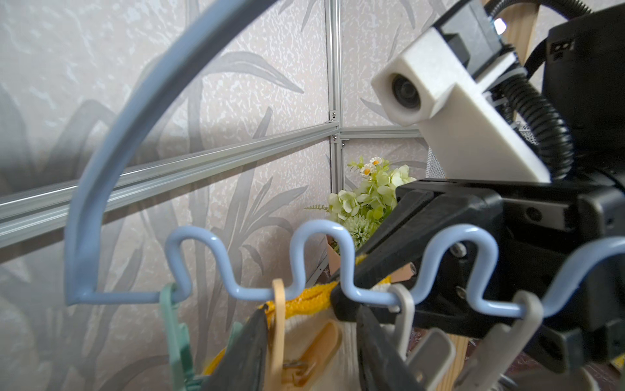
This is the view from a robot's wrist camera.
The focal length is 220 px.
Has the point at (x=465, y=289) got more than 5 centimetres of space between it and the camera?
Answer:
Yes.
Has the point at (x=510, y=201) got more than 20 centimetres of space between it and the camera?
Answer:
No.
Has the point at (x=350, y=16) got more than 92 centimetres of space between it and the camera?
Answer:
No.
Has the point at (x=229, y=60) got more than 50 centimetres of space between it and the camera?
Answer:
No.
Has the point at (x=406, y=191) got more than 8 centimetres of space between it and the camera?
Answer:
Yes.
Has the point at (x=328, y=144) got more than 30 centimetres of space between it and the camera?
Answer:
Yes.
Could you estimate how far the point at (x=111, y=353) is from the camera?
Answer:
Around 25.4 centimetres.
How far from the point at (x=350, y=16) is the point at (x=328, y=144)?
Answer:
Around 31.7 centimetres.
